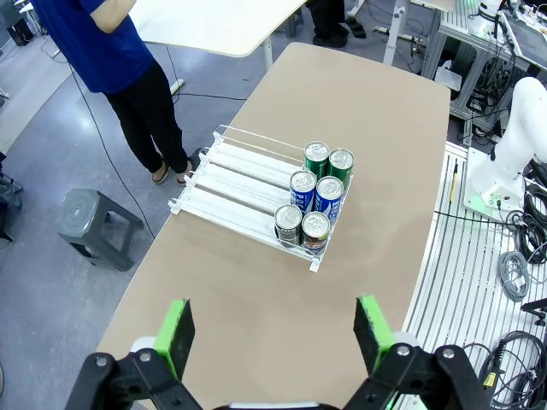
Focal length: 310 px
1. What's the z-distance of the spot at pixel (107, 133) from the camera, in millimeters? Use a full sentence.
From where the picture was taken, the spot at pixel (107, 133) is about 2092mm away.
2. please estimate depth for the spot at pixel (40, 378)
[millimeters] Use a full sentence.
The distance between the lens and the spot at pixel (40, 378) is 1266mm.
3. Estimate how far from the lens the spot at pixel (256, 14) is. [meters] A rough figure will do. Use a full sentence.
The z-distance from the camera to the spot at pixel (256, 14) is 1.15m.
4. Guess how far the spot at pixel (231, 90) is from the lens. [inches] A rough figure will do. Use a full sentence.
The spot at pixel (231, 90) lies at roughly 87in from the camera.
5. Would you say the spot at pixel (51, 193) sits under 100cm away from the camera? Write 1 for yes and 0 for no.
0
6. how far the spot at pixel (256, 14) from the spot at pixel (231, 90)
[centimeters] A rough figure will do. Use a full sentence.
The straight-line distance between the spot at pixel (256, 14) and the spot at pixel (231, 90) is 108cm.
